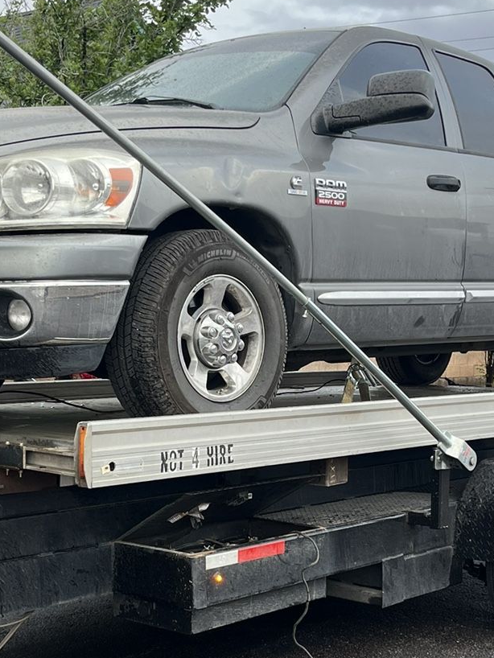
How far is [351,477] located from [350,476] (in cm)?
1

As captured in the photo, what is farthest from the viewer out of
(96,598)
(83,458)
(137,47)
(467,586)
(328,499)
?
(137,47)

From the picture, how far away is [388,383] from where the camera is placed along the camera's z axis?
484cm

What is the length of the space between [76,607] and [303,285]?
2.42m

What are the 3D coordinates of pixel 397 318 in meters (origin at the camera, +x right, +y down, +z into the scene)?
(0.74, -0.05, 5.95)

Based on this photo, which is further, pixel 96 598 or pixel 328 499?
pixel 328 499

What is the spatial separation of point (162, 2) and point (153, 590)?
348 inches

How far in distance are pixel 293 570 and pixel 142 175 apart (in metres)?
1.73

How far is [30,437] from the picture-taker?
4.23 meters

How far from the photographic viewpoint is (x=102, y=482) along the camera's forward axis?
12.9ft

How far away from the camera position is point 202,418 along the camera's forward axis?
14.2ft

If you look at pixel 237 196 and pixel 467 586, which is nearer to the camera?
pixel 237 196

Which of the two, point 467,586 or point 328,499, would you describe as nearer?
point 328,499

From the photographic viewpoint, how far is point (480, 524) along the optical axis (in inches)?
239

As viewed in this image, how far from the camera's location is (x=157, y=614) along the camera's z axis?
4640mm

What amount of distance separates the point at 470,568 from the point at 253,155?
2441 millimetres

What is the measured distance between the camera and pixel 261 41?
20.6 ft

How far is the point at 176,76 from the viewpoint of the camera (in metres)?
6.22

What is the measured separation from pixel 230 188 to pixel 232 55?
1441 mm

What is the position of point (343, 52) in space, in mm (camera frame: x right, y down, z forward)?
(463, -1318, 5949)

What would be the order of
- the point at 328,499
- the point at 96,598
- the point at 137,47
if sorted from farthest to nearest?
the point at 137,47 > the point at 328,499 > the point at 96,598

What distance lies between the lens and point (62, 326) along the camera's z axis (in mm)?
4311

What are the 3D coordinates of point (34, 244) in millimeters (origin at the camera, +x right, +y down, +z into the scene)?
(-744, -294, 4311)
